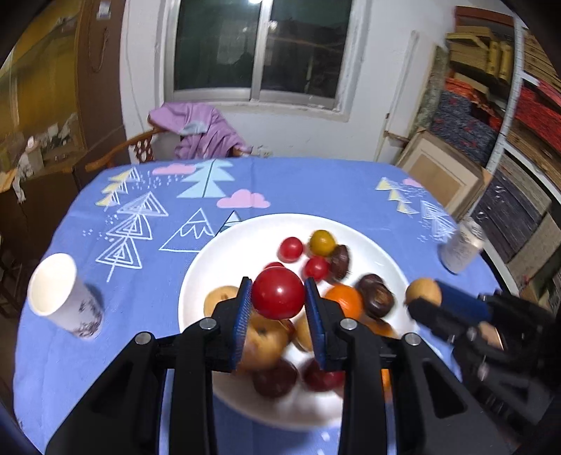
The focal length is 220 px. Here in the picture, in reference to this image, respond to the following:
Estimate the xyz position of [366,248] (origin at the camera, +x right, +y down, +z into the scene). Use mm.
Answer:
(121, 24, 273)

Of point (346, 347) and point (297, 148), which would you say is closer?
point (346, 347)

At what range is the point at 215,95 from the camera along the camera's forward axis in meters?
1.085

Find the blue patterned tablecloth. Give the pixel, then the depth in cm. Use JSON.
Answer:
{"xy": [298, 185], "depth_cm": 41.0}

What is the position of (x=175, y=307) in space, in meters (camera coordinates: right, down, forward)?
(-0.112, 0.086, 0.210)

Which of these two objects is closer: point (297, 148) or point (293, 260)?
point (293, 260)

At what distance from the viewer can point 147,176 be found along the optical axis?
38.6 centimetres

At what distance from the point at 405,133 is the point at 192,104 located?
1.372 metres

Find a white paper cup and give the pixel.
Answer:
[58, 290]

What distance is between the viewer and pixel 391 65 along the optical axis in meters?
0.903

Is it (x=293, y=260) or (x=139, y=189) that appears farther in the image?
(x=139, y=189)

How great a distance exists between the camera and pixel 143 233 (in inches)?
11.04

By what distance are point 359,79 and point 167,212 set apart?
129.8 centimetres

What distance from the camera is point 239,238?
0.262 m

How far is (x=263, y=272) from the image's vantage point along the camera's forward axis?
116 mm

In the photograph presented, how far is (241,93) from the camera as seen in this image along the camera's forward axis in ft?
3.616

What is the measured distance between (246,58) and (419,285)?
1365mm

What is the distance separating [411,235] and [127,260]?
47.6cm

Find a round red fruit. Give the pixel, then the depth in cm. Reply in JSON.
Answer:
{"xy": [278, 292], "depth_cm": 10.6}

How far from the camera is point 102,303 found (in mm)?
188
